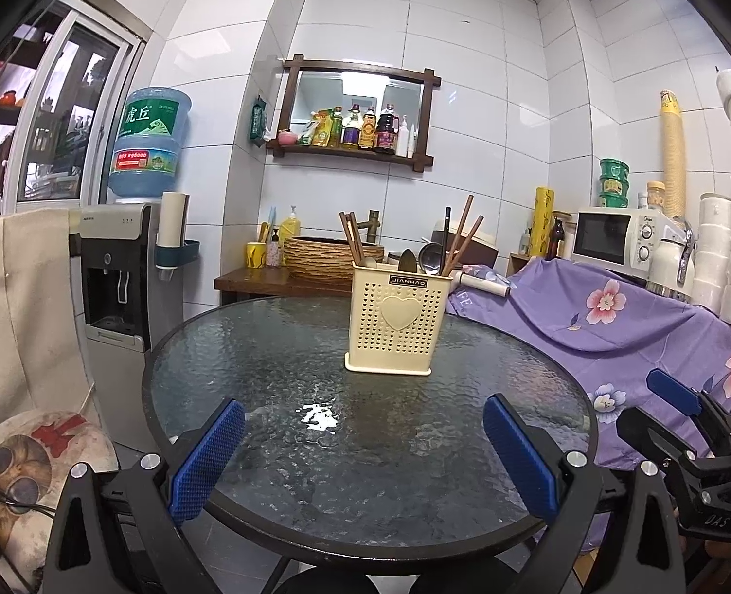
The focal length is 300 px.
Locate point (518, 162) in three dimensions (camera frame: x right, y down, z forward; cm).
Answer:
(81.1, -72.7, 132.3)

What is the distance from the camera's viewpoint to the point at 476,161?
52.06 inches

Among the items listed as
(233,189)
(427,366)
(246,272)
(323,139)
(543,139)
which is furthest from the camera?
(543,139)

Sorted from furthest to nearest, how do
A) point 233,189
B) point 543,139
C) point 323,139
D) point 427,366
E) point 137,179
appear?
point 543,139, point 323,139, point 233,189, point 137,179, point 427,366

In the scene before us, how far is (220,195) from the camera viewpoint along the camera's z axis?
3.049 feet

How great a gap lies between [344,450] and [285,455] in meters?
0.06

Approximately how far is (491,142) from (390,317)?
1.36m

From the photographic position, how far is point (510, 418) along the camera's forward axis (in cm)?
8.8

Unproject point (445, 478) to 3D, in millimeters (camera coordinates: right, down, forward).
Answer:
(75, 169, 235)

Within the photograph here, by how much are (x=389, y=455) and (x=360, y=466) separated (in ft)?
0.11

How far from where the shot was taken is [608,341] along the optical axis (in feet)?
2.11

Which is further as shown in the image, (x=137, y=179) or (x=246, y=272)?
(x=246, y=272)

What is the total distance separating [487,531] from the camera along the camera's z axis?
17.0 cm

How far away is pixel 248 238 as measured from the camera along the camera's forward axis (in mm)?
1226

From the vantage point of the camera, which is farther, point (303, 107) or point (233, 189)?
point (303, 107)

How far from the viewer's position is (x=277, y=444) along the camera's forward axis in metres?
0.26

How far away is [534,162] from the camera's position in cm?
132.2

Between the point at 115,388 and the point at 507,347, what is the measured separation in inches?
49.96

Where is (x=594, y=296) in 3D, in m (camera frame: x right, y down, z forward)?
(0.771, -0.014, 0.791)

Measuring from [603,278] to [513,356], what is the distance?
57.3 centimetres

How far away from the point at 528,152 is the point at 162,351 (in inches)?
68.96

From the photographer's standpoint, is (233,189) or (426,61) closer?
(233,189)

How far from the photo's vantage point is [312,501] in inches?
7.71
